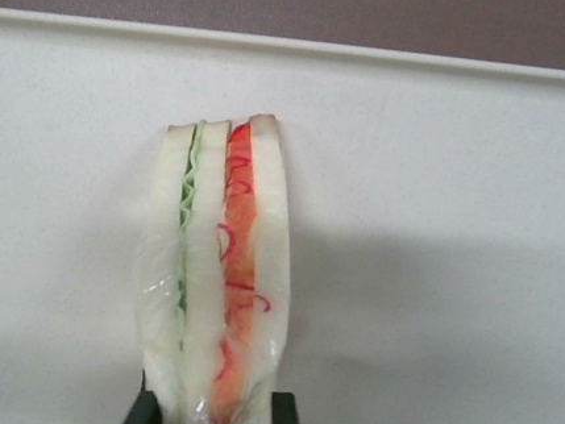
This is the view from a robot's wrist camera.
Input: What's the spatial distance between the surface at (x=204, y=323) and the wrapped sandwich at (x=220, y=261)?
Output: Roughly 19 millimeters
Input: Who's farther from the camera here, the tray at (x=464, y=195) or the wrapped sandwich at (x=220, y=261)?
Output: The tray
Input: Please verify whether the lens is less than 300 millimeters from the surface at (x=415, y=321). (Y/N)
Output: Y
Input: What's the depth of the surface at (x=314, y=311) in this frame?
Output: Roughly 231 millimeters
Input: Given 60 millimeters, is the surface at (x=204, y=323) nearer the camera than that? (Y/N)
Output: N
